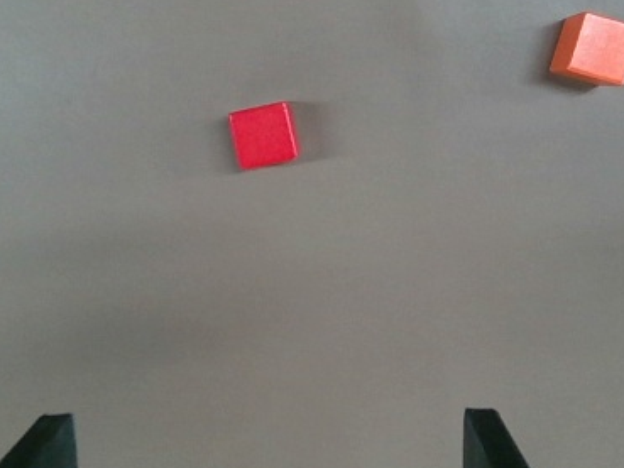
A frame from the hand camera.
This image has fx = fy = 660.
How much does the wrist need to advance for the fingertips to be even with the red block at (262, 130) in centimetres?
38.6

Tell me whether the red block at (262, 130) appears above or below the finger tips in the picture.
above

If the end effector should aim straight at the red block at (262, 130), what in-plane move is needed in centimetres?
3.4 left, 6.7 up

